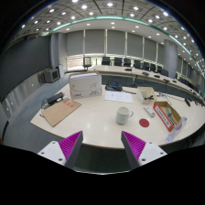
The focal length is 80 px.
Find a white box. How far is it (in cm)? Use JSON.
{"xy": [85, 85], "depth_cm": 74.1}
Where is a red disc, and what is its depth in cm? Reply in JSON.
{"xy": [145, 122], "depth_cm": 54.8}
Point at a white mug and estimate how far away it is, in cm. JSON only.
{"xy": [123, 114], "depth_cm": 48.3}
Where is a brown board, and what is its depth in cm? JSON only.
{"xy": [60, 111], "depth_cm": 62.8}
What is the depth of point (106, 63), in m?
4.550
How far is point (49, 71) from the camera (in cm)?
293.0
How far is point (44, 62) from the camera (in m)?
2.819
